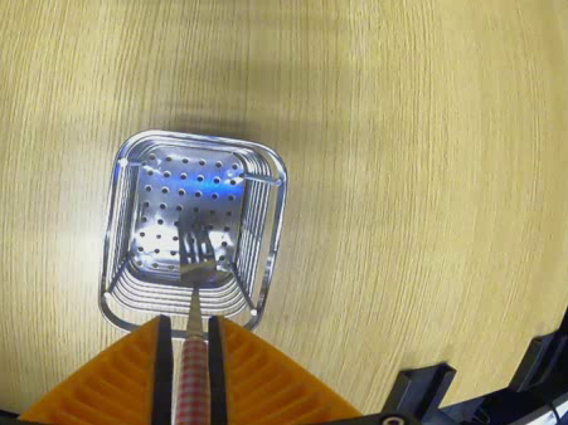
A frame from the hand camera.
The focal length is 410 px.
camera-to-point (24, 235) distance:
22.7cm
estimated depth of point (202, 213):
23.9cm
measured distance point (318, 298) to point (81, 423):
20.6cm
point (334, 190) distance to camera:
26.7cm
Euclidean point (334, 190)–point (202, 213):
8.7cm
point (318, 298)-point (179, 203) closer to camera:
Point (179, 203)
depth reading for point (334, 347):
27.9cm
